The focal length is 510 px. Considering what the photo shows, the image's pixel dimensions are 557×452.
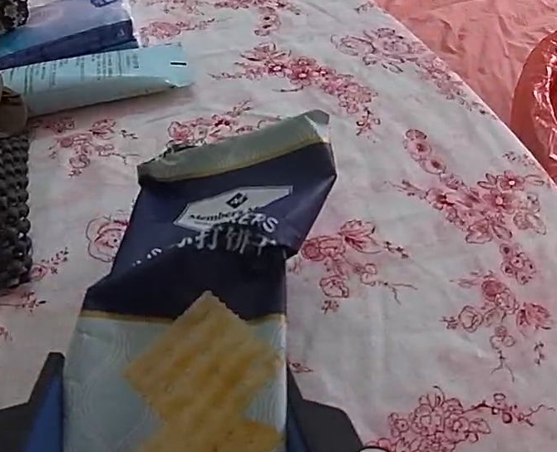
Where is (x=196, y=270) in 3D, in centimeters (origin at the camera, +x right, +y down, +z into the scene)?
(-1.7, 1.0, 10.9)

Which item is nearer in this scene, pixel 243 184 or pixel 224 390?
pixel 224 390

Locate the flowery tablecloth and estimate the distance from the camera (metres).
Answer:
(461, 242), 0.156 metres

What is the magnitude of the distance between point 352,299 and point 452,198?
5.4cm

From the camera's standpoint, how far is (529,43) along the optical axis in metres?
0.693

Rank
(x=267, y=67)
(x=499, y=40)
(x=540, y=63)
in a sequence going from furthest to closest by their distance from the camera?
(x=499, y=40)
(x=540, y=63)
(x=267, y=67)

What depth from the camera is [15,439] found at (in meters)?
0.074

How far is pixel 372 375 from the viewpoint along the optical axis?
129mm

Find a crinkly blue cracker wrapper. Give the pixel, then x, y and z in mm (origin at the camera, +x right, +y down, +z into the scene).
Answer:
[203, 343], at (-15, 24, 100)

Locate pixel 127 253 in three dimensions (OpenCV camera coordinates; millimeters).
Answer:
(-36, 6, 119)

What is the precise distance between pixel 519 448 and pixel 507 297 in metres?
0.045

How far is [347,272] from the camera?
149mm

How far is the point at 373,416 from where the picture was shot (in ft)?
0.399

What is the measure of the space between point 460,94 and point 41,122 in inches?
7.04

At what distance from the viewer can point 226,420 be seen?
3.61 inches

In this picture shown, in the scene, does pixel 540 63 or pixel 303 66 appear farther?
pixel 540 63

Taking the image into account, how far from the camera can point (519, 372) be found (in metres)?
0.128

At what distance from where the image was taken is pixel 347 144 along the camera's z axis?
184 millimetres
